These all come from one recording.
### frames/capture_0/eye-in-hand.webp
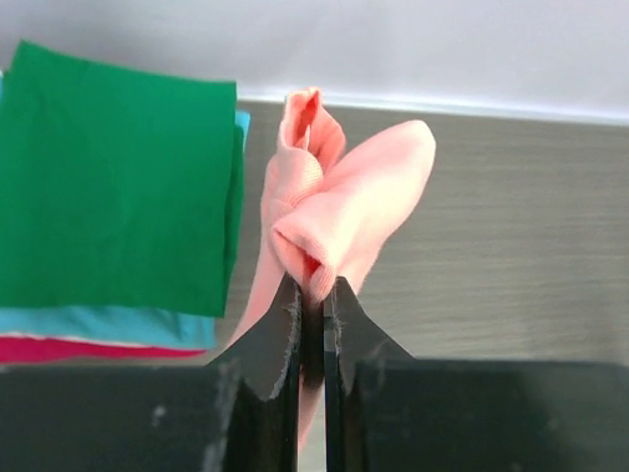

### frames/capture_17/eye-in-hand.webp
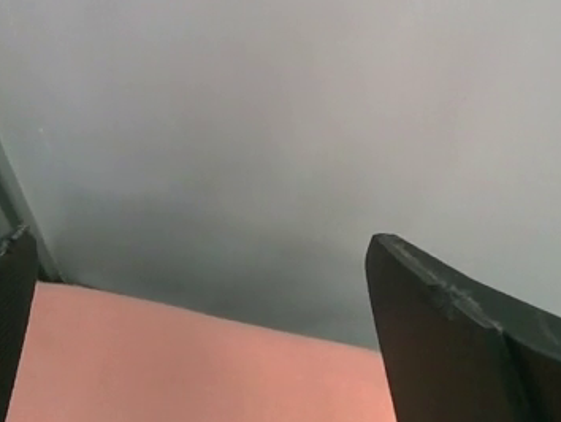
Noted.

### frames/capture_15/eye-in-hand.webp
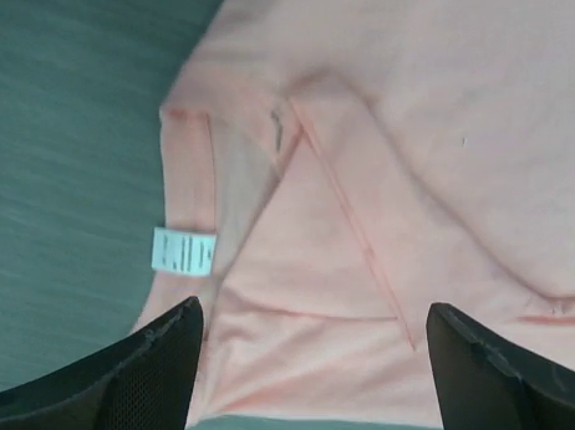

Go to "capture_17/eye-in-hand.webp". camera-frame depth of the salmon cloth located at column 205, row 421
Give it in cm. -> Maybe 25.0 cm.
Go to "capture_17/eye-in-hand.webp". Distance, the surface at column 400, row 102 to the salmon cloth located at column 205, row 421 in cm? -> Roughly 14.4 cm in a straight line.
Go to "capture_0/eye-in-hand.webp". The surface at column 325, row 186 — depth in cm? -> Depth: 15.7 cm.
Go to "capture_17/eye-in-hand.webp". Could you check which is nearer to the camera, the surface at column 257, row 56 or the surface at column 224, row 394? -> That would be the surface at column 257, row 56.
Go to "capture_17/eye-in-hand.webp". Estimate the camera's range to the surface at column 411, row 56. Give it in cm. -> Maybe 19.3 cm.
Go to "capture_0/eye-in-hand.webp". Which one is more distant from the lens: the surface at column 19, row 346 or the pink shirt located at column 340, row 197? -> The surface at column 19, row 346 is deeper.
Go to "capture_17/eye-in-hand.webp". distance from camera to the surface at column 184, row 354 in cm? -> The camera is 26.5 cm from the surface at column 184, row 354.
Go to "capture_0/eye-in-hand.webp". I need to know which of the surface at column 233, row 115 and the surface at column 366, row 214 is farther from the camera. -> The surface at column 233, row 115, it's more distant.
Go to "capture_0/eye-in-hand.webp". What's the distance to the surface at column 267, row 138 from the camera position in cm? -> 58.7 cm or so.
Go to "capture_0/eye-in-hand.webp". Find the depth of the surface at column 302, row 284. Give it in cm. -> Estimated at 12.9 cm.
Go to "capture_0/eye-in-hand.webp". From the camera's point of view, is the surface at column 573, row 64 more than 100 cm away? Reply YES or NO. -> NO
